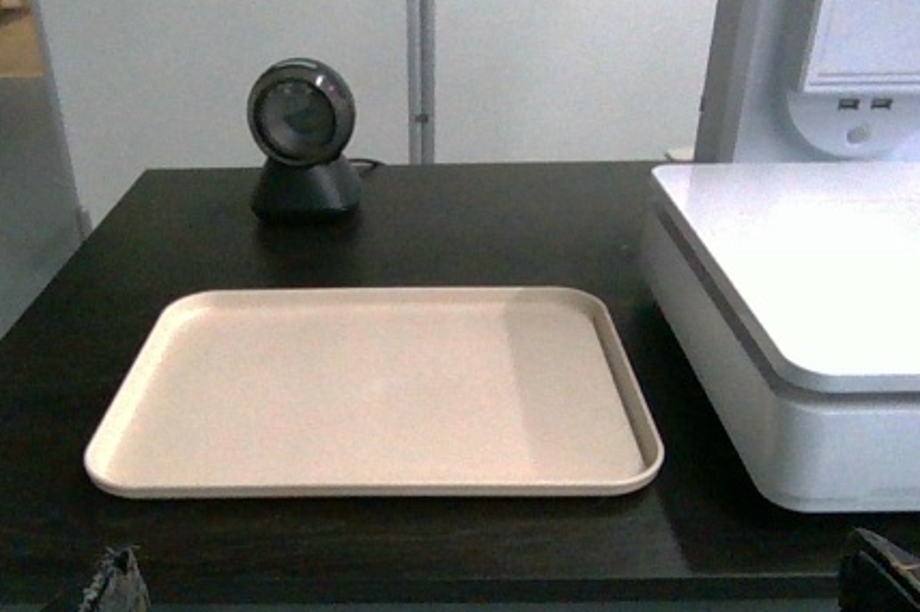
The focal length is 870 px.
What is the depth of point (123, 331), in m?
0.597
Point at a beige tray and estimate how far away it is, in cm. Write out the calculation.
Position in the image: (439, 389)
Opposite edges: (116, 394), (639, 391)
Size in the image = √((639 - 116)² + (394 - 391)²) = 523 px
Physical size ≈ 30.2 cm
Depth = focal length · physical size / size in the image = 870 · 30.2 / 523 = 50.2 cm
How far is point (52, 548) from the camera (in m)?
0.409
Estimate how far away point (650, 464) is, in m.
0.443
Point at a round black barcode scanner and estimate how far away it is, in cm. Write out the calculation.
Position in the image: (299, 110)
Opposite edges: (299, 58), (307, 219)
Size in the image = √((307 - 299)² + (219 - 58)²) = 161 px
Physical size ≈ 13.4 cm
Depth = focal length · physical size / size in the image = 870 · 13.4 / 161 = 72.4 cm
